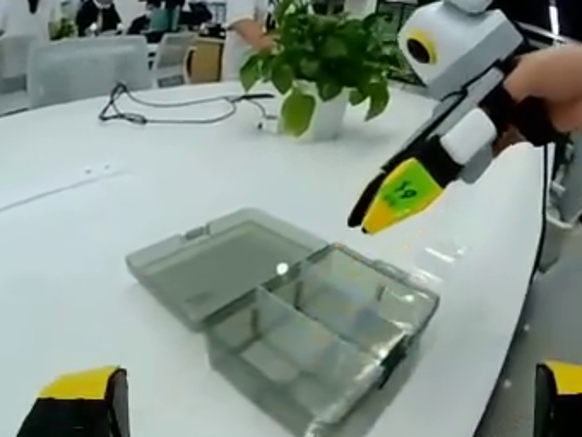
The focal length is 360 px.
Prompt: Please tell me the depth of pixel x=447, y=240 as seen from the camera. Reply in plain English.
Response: Estimated at 45.8 cm.

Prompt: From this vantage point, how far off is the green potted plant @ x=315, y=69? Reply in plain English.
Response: Its depth is about 66.3 cm.

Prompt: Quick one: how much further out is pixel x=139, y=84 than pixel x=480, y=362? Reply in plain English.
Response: Estimated 83.5 cm.

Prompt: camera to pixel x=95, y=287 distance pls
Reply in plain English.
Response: Somewhere near 30.6 cm.

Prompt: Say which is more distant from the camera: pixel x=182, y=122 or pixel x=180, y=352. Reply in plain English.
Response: It would be pixel x=182, y=122.

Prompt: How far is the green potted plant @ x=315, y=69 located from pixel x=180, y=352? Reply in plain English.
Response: Estimated: 57.9 cm.

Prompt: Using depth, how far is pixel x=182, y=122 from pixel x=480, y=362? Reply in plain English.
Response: Estimated: 75.8 cm.

